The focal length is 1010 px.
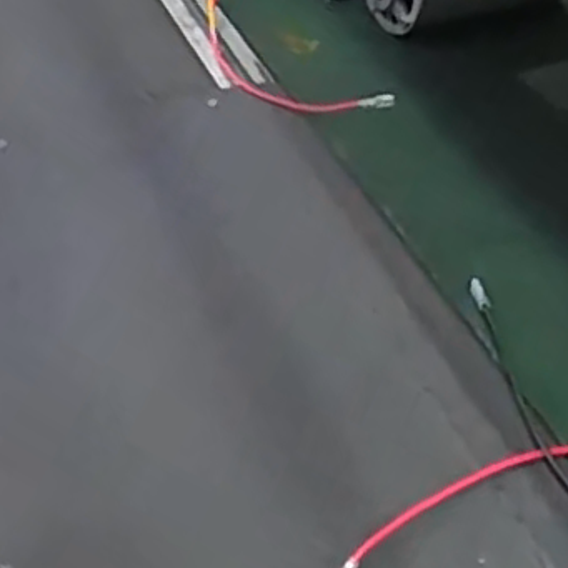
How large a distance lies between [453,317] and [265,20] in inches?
14.49

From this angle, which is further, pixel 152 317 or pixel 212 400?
pixel 152 317

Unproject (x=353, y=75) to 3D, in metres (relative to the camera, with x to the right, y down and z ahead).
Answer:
(0.050, -0.149, 0.718)

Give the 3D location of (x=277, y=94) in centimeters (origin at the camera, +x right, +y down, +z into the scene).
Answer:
(-0.5, -13.3, 70.8)

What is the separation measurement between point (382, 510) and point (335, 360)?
0.094 metres

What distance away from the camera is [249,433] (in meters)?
0.469

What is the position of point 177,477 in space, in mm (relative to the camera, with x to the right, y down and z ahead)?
(-47, 85, 455)

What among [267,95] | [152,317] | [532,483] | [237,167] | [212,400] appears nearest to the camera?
[532,483]

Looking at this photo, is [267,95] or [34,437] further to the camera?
[267,95]

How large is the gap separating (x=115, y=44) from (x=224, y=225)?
25.3cm

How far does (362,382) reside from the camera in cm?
49.1

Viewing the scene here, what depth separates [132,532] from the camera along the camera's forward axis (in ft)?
1.427

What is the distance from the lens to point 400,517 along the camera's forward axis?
0.425m

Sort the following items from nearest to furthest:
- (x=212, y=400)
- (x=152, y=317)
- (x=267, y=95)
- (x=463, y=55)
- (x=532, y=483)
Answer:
(x=532, y=483) → (x=212, y=400) → (x=152, y=317) → (x=267, y=95) → (x=463, y=55)

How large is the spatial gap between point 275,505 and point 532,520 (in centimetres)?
10.9

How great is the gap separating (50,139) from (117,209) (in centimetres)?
9.1

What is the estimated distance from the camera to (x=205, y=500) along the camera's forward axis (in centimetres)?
44.5

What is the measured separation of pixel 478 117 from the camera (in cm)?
70.2

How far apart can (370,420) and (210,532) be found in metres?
0.090

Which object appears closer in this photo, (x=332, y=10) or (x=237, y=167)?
(x=237, y=167)

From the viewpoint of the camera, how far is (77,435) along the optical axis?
1.552ft

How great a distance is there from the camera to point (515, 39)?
801 millimetres

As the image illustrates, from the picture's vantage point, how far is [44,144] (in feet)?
2.201
